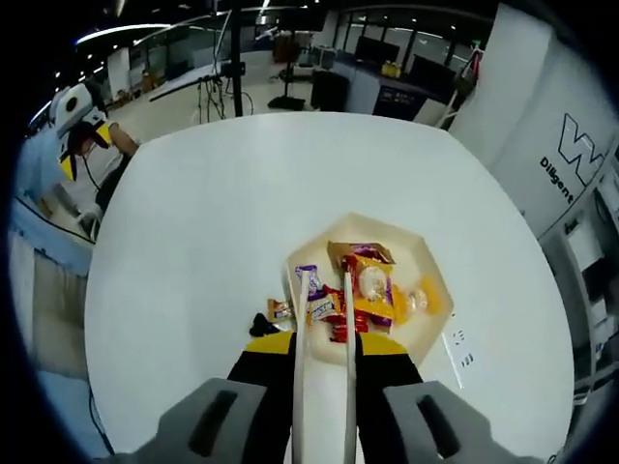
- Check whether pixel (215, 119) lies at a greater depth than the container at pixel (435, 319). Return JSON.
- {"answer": true}
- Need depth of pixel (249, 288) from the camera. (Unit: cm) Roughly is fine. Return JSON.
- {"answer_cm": 24}
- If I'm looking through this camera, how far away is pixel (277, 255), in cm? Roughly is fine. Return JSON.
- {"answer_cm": 27}
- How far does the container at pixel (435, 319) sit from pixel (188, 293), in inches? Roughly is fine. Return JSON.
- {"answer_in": 13}
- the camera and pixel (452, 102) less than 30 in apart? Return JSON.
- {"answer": false}
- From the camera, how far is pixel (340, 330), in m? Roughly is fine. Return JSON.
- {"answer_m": 0.20}
